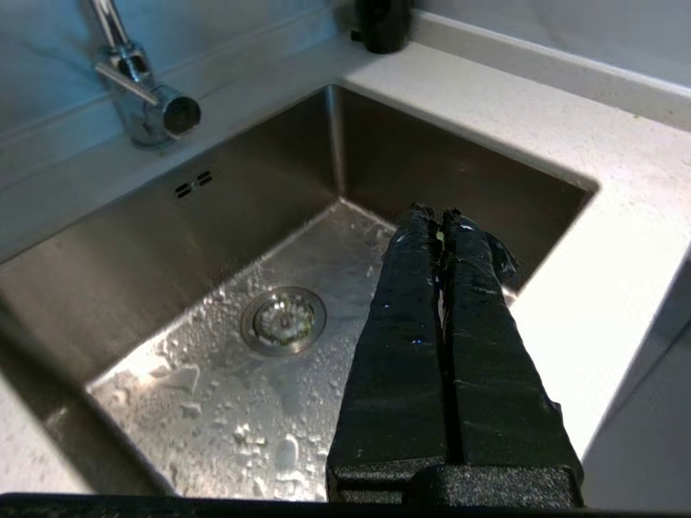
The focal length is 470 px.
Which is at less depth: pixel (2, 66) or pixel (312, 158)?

pixel (2, 66)

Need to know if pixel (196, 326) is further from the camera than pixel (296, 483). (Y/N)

Y

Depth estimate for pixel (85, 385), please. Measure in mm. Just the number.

592

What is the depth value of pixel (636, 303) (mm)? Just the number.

368

